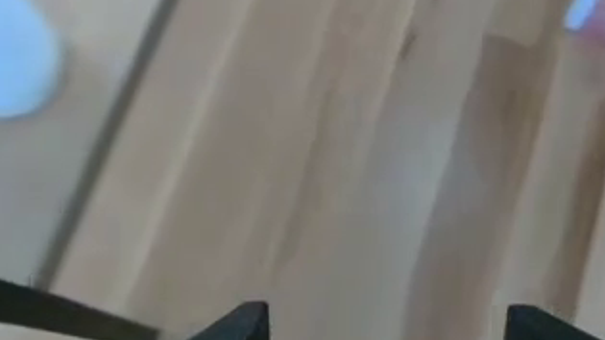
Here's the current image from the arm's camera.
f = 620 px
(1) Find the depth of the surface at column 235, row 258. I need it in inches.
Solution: 12.9
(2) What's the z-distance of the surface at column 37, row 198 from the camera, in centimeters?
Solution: 18.4
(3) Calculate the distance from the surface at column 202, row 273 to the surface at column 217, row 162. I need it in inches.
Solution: 2.4
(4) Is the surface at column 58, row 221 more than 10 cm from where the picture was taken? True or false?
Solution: true
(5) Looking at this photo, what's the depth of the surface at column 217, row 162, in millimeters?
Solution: 345
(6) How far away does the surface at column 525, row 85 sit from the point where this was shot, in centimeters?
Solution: 35.5
